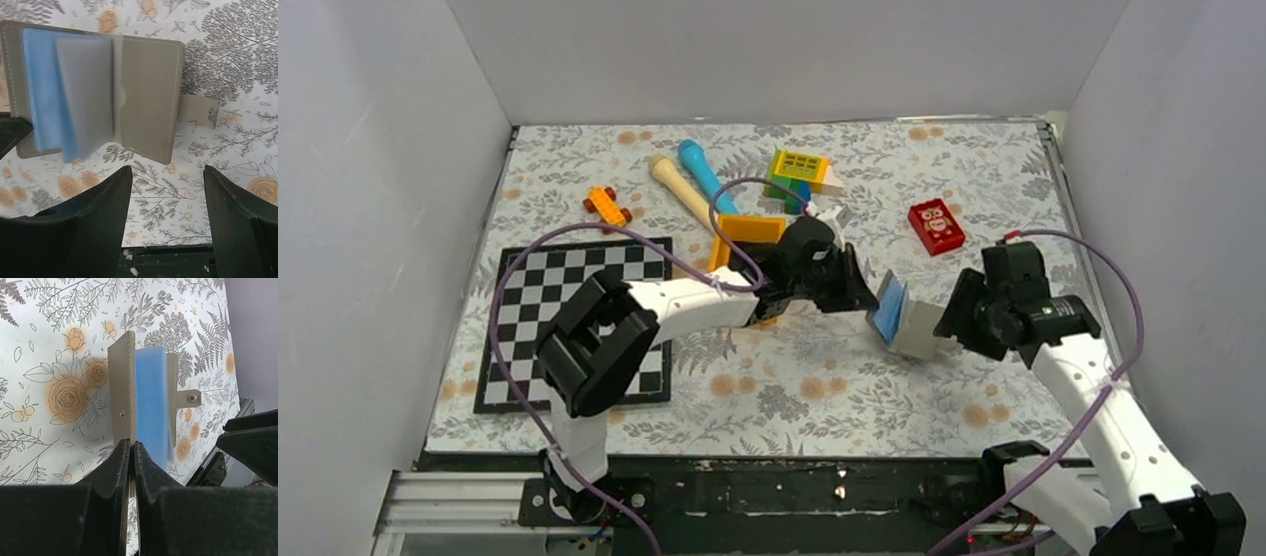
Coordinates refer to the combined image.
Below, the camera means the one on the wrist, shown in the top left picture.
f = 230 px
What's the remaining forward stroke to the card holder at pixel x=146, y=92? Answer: around 7.4 cm
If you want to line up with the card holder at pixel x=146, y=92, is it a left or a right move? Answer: left
